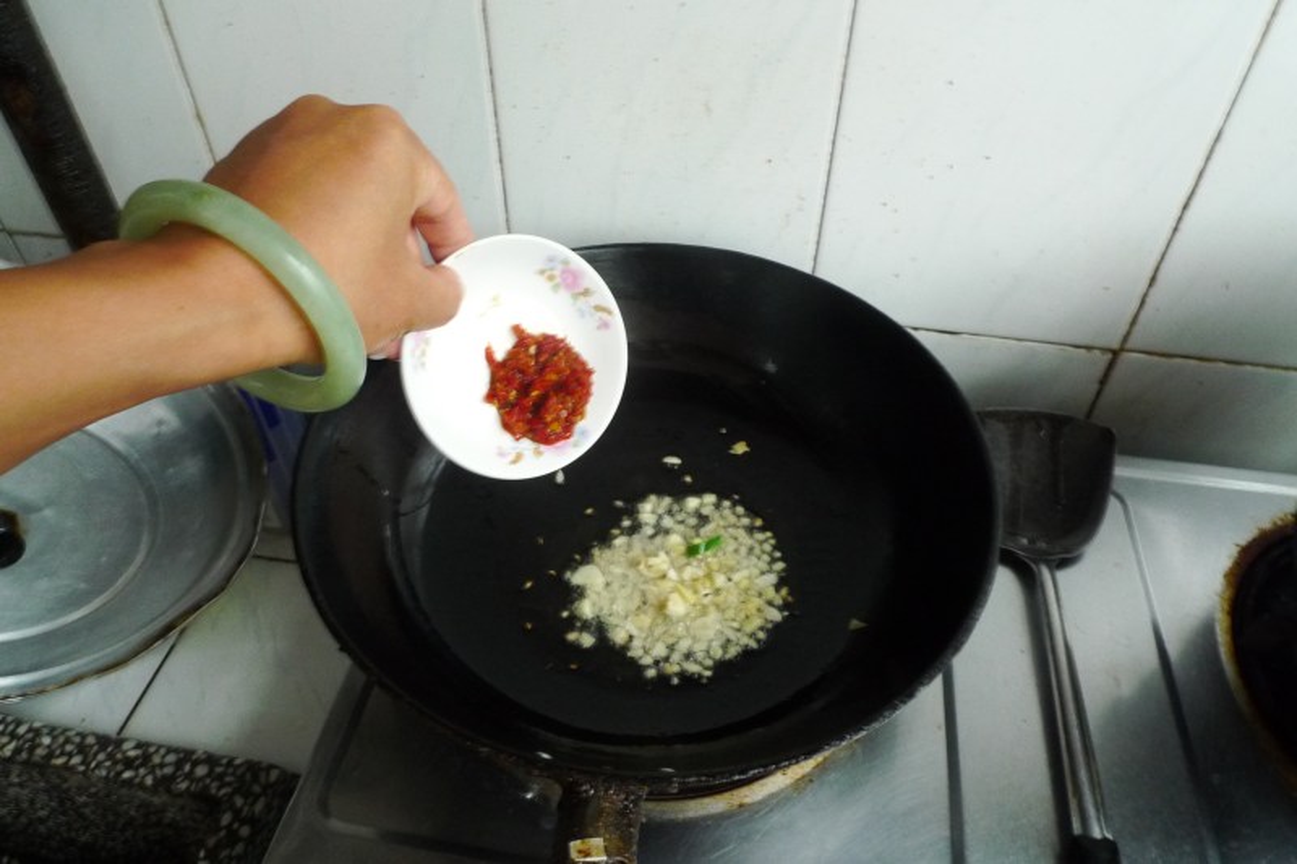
### What's nearer the camera in this picture, the white ceramic bowl at [488, 321] or the spot at pixel [29, 315]?
The spot at pixel [29, 315]

### Range to the spot at pixel [945, 219], in centimetres?
46.2 cm

### Checking: how far is the green jade bracelet at [284, 271] from my camera right now, in centimetres?
31.7 cm

### From where this photo was taken, how far away is the spot at pixel [398, 504], in centimetres?
47.6 cm

